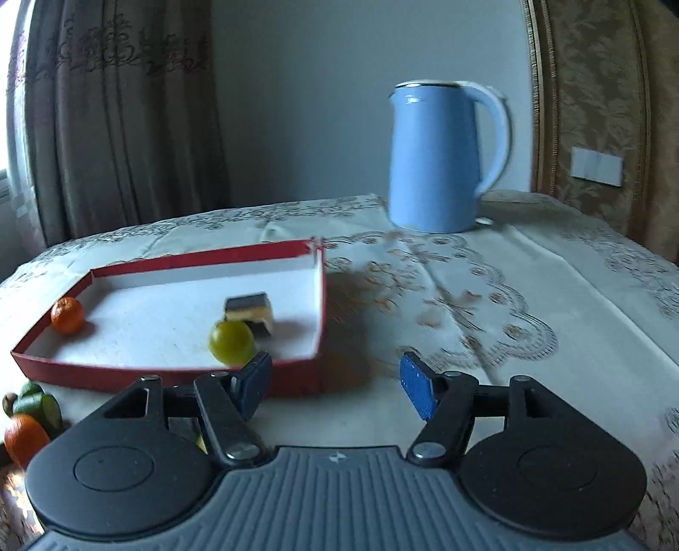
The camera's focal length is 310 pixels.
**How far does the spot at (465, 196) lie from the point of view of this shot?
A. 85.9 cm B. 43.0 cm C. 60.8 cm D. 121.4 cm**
B

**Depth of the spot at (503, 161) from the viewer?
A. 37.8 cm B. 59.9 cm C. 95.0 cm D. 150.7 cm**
A

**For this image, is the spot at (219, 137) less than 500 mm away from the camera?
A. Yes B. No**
B

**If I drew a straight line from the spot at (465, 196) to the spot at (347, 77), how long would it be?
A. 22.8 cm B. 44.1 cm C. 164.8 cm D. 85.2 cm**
D

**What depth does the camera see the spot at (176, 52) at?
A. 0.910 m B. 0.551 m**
A

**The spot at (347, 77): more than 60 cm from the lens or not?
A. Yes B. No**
A

